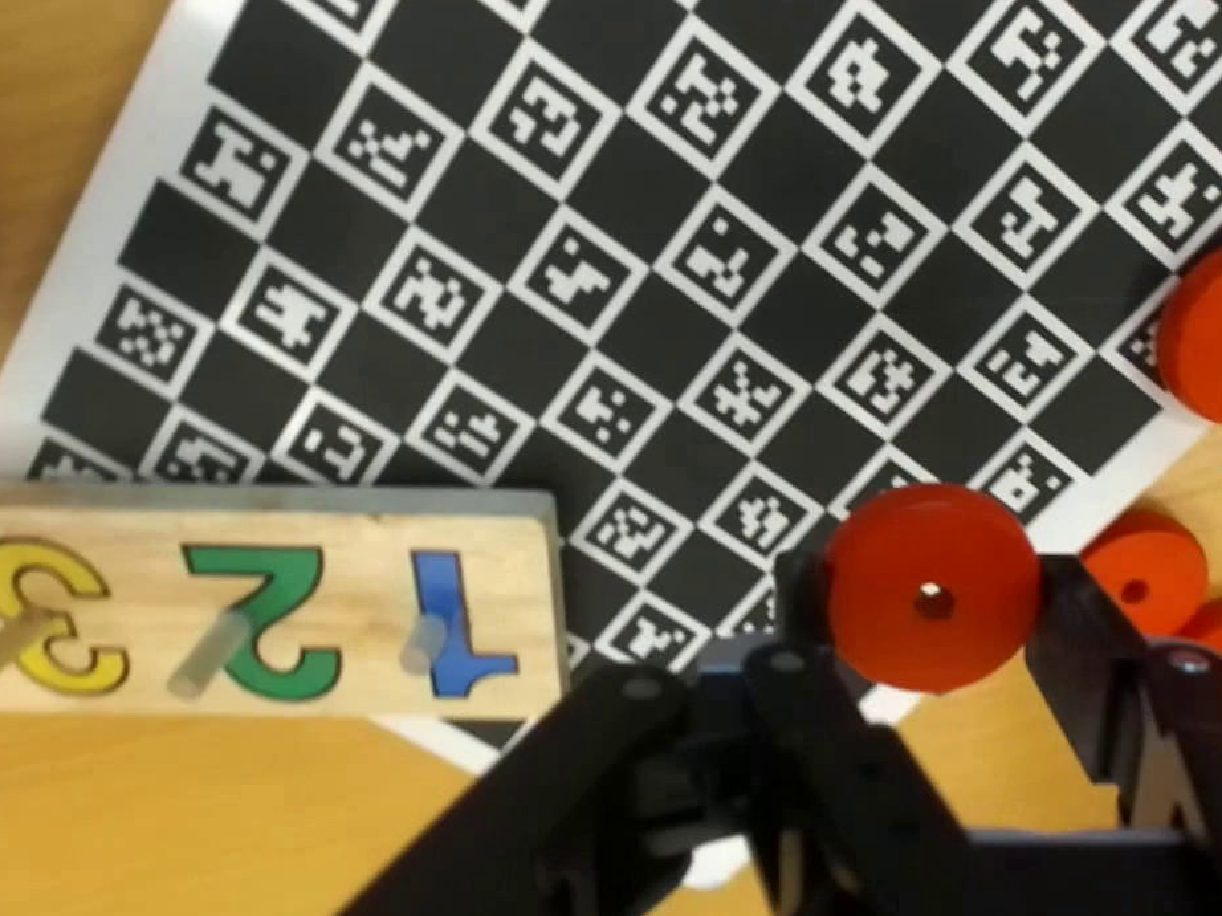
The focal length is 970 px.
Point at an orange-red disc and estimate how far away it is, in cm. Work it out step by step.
Location: (929, 552)
Edges: (932, 484), (932, 692)
Size in the image = 692 − 484 = 208 px
True size ≈ 3.6 cm
Distance from the camera = focal length × true size ÷ size in the image = 970 × 3.6 ÷ 208 = 16.8 cm
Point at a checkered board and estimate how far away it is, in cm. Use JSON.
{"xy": [705, 263], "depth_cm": 18.4}
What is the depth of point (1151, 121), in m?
0.174
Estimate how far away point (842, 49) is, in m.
0.168
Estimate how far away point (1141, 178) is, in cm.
17.8
